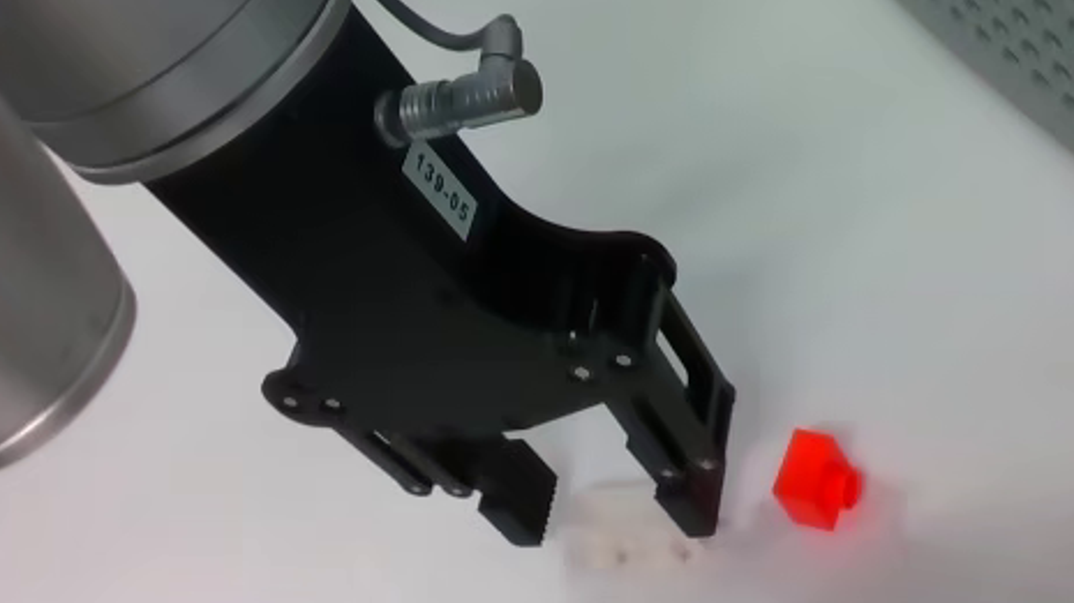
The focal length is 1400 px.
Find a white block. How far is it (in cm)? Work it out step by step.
Pixel: (624, 532)
Opposite edges: (622, 480), (630, 568)
Apparent span = sqrt((630 - 622)^2 + (568 - 480)^2) = 88 px
Actual span: about 2.1 cm
Depth = focal length * actual span / apparent span = 1400 * 2.1 / 88 = 33.4 cm
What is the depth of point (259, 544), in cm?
37.1
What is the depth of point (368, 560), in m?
0.352
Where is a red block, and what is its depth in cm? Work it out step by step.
Pixel: (816, 477)
Opposite edges: (804, 522), (835, 443)
Apparent span = sqrt((835 - 804)^2 + (522 - 443)^2) = 85 px
Actual span: about 1.8 cm
Depth = focal length * actual span / apparent span = 1400 * 1.8 / 85 = 29.6 cm
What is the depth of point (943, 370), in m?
0.316
